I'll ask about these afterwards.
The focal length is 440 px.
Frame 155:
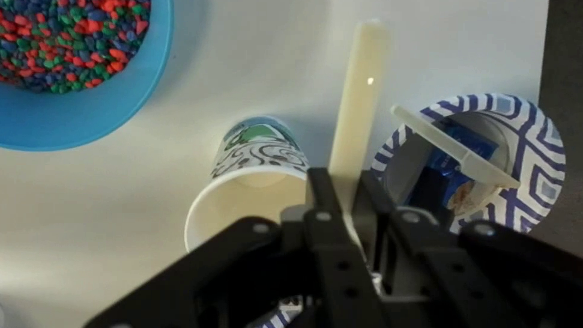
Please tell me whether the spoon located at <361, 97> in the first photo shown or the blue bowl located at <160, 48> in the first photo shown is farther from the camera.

blue bowl

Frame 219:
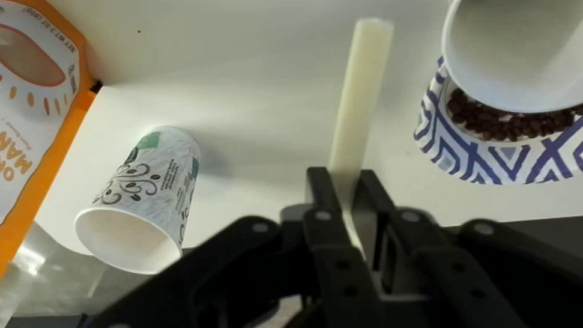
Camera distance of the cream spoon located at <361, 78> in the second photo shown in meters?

0.158

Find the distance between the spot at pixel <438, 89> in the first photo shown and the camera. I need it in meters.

0.338

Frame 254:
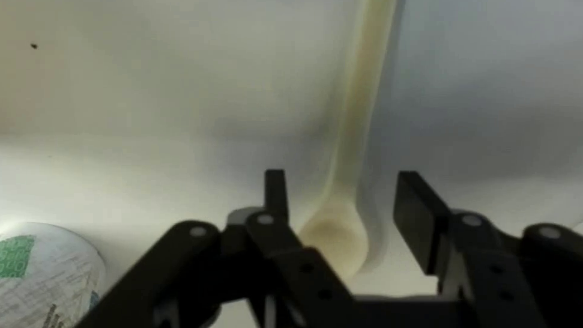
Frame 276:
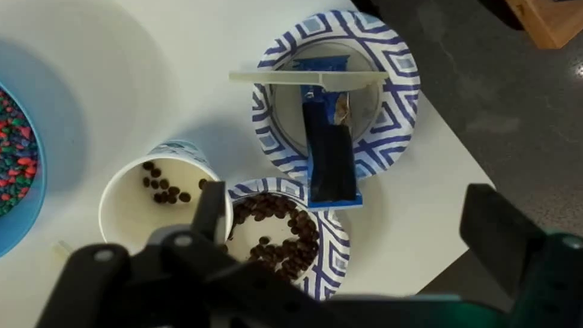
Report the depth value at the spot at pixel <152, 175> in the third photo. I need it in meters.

0.201

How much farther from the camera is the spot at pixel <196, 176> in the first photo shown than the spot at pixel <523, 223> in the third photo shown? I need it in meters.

0.132

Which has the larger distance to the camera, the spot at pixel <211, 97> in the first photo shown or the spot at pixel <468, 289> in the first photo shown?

spot at pixel <211, 97> in the first photo shown

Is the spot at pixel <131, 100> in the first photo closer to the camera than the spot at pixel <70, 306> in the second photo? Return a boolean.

true

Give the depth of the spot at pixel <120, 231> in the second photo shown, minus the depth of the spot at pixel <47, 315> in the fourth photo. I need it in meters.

0.279

